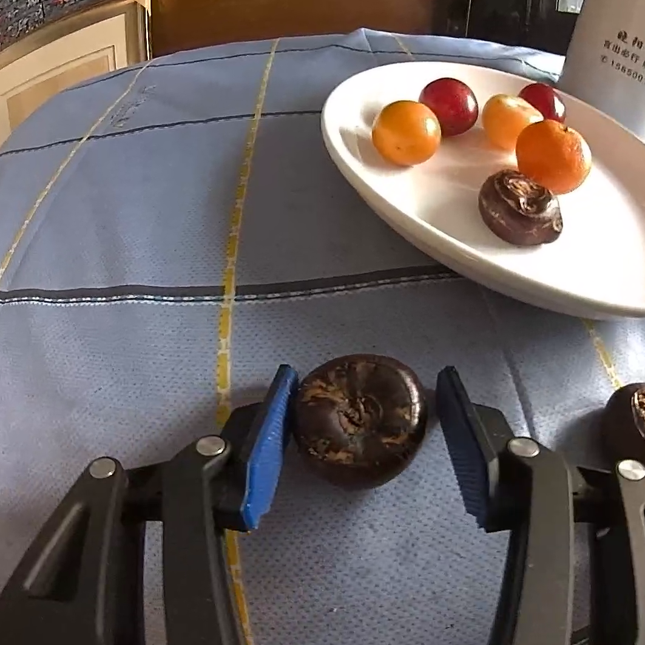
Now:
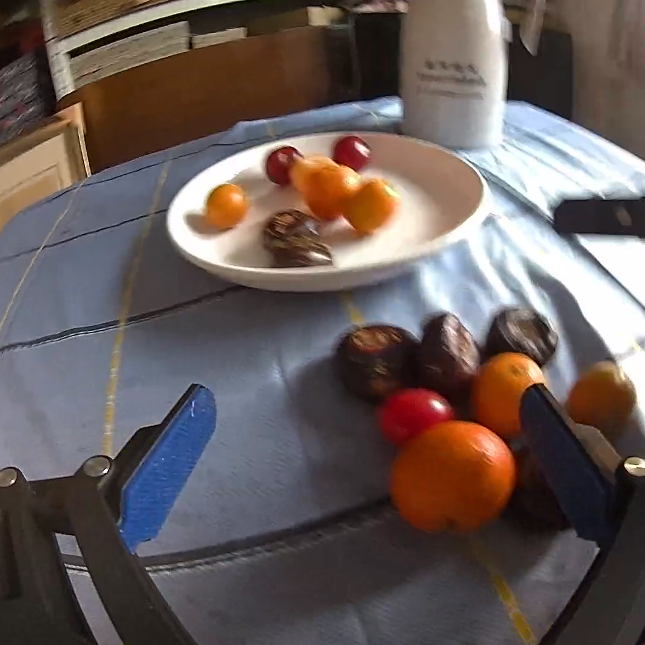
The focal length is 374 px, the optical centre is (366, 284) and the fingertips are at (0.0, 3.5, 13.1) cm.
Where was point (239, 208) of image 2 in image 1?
[430, 141]
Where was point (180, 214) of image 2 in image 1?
[335, 128]
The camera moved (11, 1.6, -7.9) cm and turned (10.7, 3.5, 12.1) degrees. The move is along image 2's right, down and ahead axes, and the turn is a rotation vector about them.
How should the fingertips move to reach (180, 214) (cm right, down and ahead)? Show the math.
Match in image 1: (335, 128)
Lens distortion: too large to triangulate
Depth ≈ 26.8 cm
Right of the camera ≈ -14.8 cm
Down from the camera ≈ -5.6 cm
Offset = (right, down, depth) - fingertips = (-14.8, -5.6, 26.8) - (0.0, 3.5, 13.1) = (-14.8, -9.1, 13.7) cm
Between the fingers? no
